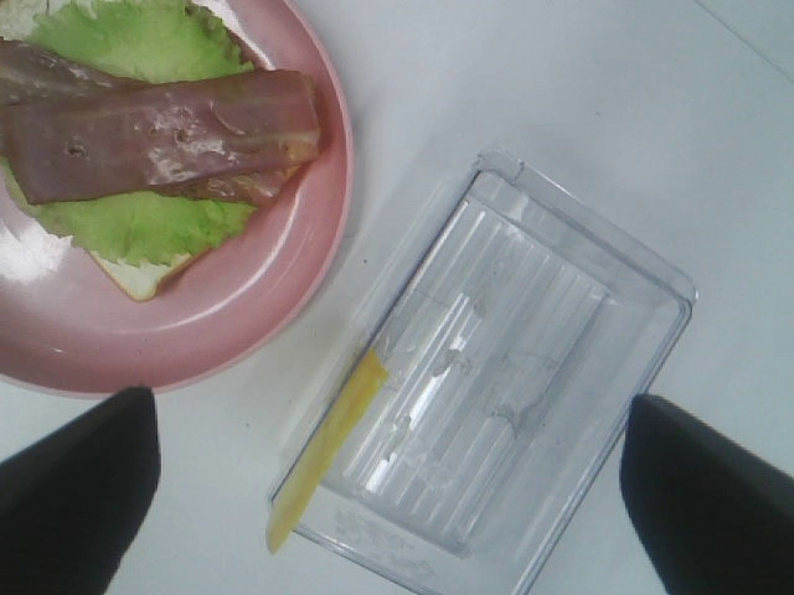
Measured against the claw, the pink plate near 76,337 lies left.
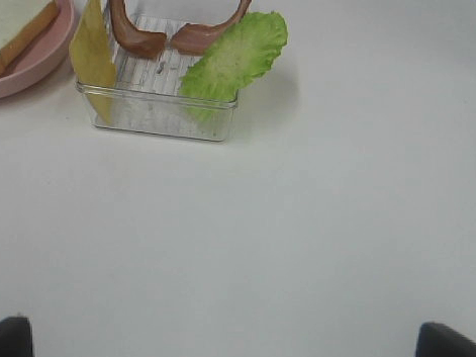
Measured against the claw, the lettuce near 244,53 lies right.
